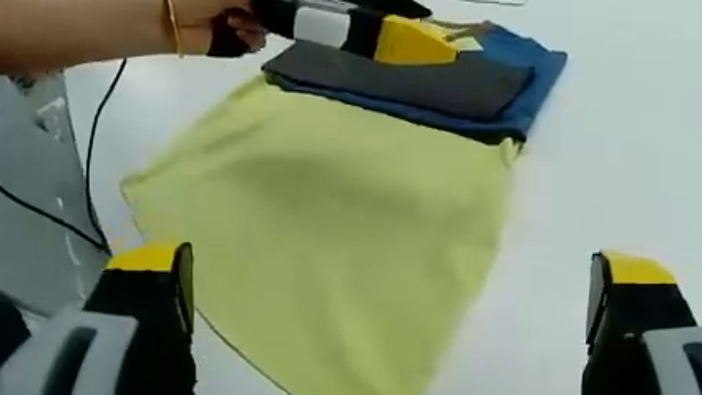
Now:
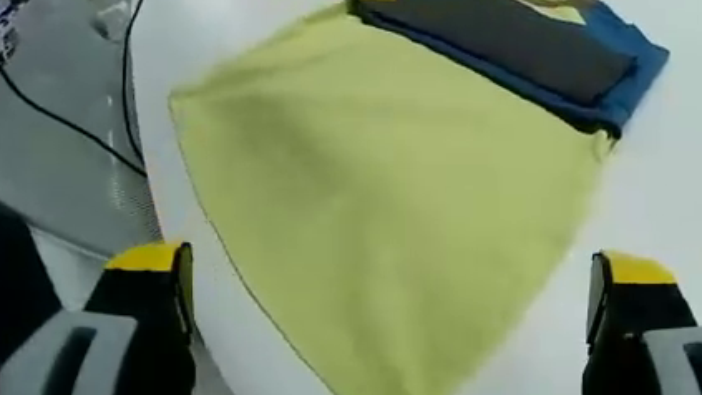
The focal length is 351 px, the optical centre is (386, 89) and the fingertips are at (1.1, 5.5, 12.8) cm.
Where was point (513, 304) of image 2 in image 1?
[456, 308]
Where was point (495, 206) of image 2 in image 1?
[421, 227]
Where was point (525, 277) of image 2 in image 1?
[462, 283]
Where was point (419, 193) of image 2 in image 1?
[354, 227]
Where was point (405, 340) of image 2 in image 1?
[368, 355]
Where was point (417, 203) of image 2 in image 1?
[354, 236]
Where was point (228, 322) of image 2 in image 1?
[206, 362]
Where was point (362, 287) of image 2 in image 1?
[321, 316]
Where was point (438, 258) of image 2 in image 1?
[381, 280]
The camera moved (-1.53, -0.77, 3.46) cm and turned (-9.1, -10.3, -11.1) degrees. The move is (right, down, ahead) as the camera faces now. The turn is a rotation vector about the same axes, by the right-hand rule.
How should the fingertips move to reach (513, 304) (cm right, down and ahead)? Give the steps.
Match in image 1: (456, 308)
Lens distortion: too large to triangulate
Depth ~ 14.7 cm
Right of the camera ~ 6.5 cm
Down from the camera ~ 11.0 cm
Offset = (right, down, depth) - fingertips = (6.5, 11.0, 14.7) - (1.1, 5.5, 12.8) = (5.4, 5.5, 1.9) cm
Between the fingers? no
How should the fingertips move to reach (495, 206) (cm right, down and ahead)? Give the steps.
Match in image 1: (421, 227)
Lens distortion: too large to triangulate
Depth ~ 19.3 cm
Right of the camera ~ 6.4 cm
Down from the camera ~ 6.9 cm
Offset = (right, down, depth) - fingertips = (6.4, 6.9, 19.3) - (1.1, 5.5, 12.8) = (5.3, 1.4, 6.5) cm
Between the fingers? no
